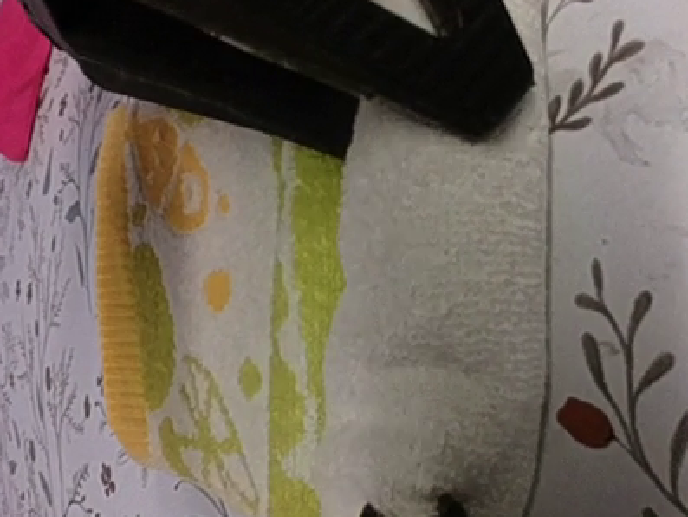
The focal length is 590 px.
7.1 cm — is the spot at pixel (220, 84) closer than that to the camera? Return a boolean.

false

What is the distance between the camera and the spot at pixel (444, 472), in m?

Measured from the camera, the spot at pixel (444, 472) is 0.10 m away.

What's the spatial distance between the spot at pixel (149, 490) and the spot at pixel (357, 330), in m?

The spot at pixel (149, 490) and the spot at pixel (357, 330) are 0.16 m apart.

